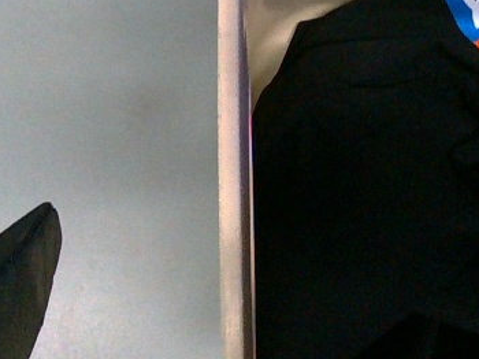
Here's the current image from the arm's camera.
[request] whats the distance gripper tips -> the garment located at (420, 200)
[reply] Approximately 175 mm.
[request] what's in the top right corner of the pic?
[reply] It's a partly visible item with blue, white and orange-red on it.
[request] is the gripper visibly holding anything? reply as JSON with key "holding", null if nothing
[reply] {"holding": null}
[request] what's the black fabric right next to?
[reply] The black fabric is next to the pale raised edge of the flat grey surface.
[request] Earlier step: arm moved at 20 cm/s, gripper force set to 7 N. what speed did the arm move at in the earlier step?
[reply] 20 cm/s
